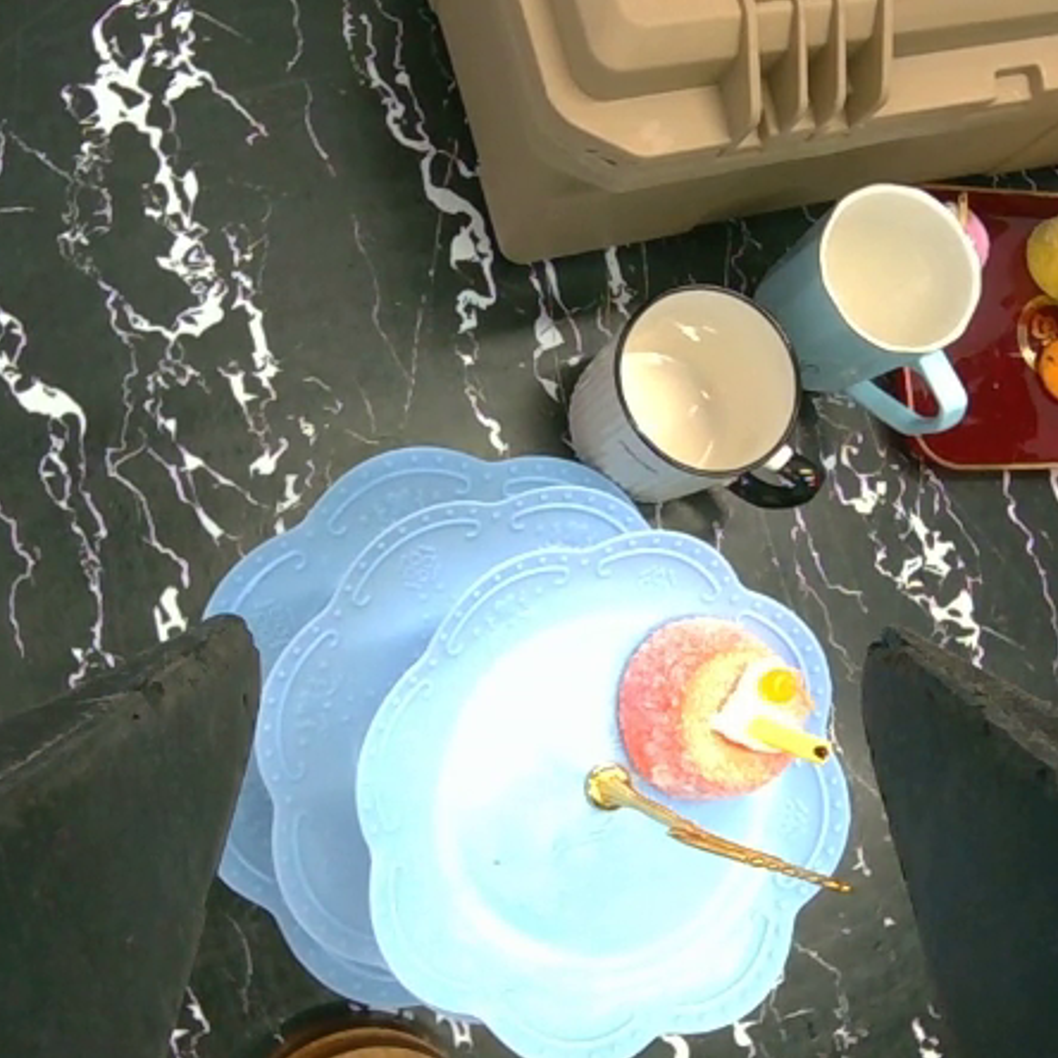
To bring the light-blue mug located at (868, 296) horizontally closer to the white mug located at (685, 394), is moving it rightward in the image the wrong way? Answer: Yes.
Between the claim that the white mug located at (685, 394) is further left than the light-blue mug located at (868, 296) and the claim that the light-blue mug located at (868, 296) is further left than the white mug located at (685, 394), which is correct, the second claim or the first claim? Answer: The first claim.
